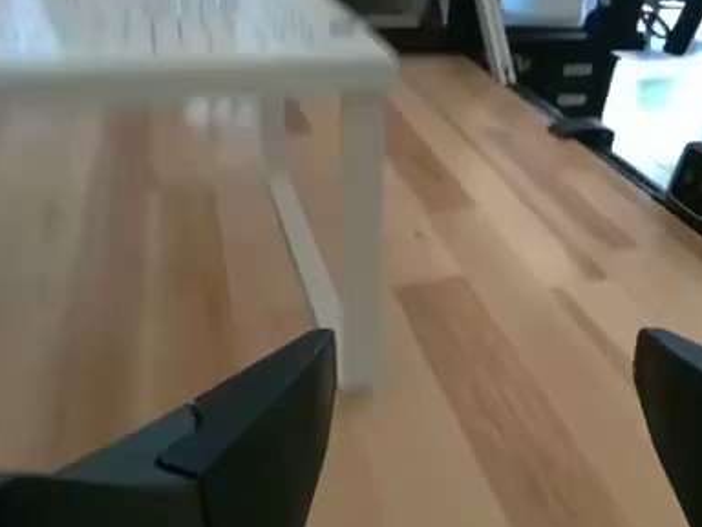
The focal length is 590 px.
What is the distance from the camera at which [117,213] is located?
45.0 cm

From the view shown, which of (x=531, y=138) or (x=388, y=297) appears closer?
(x=388, y=297)

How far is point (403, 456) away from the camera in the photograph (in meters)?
0.26

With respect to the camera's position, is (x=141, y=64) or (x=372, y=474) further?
(x=372, y=474)

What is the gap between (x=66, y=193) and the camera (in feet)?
1.55

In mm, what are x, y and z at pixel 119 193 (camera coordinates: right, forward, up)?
(-171, 474, 53)

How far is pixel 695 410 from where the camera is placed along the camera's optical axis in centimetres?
8.0

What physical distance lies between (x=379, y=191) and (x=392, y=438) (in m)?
0.12

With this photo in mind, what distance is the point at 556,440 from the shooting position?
0.27 metres

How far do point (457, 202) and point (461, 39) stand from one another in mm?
431

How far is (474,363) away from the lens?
12.25 inches

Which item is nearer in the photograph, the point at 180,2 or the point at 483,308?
the point at 180,2

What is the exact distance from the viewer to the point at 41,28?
0.21 metres

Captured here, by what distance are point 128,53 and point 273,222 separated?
9.86 inches

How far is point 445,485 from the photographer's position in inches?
9.87

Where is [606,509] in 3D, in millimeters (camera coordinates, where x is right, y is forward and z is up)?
(107, 237, -104)

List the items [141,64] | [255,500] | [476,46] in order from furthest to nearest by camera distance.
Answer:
[476,46], [141,64], [255,500]

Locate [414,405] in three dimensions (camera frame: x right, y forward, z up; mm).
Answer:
(32, 290, -70)

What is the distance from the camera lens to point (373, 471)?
0.26m

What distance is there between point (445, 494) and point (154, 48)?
20.1cm

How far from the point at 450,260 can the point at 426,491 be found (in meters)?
0.18

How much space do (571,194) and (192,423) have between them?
17.71 inches

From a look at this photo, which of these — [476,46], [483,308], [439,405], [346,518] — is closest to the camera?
[346,518]
